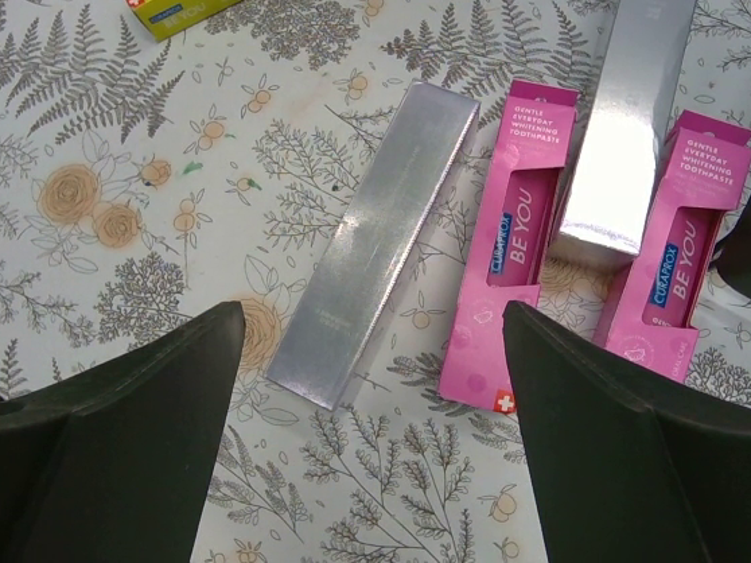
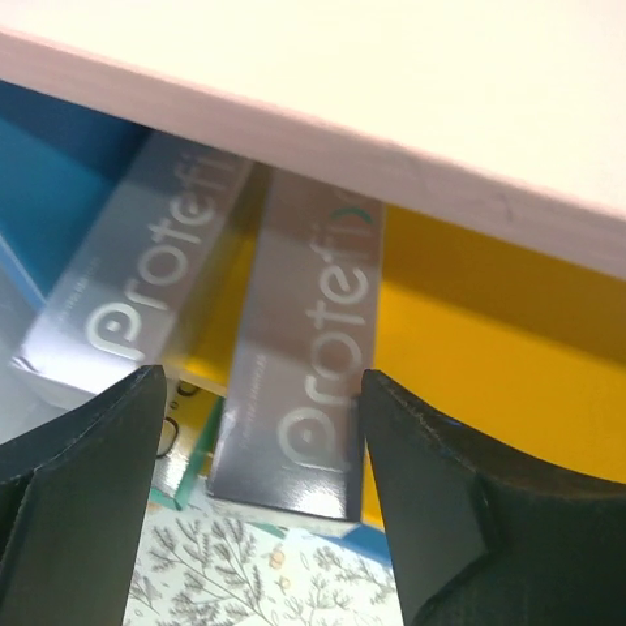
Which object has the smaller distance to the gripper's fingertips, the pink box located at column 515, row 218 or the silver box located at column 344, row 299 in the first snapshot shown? the silver box
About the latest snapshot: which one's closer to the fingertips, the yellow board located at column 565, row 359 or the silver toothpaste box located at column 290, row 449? the silver toothpaste box
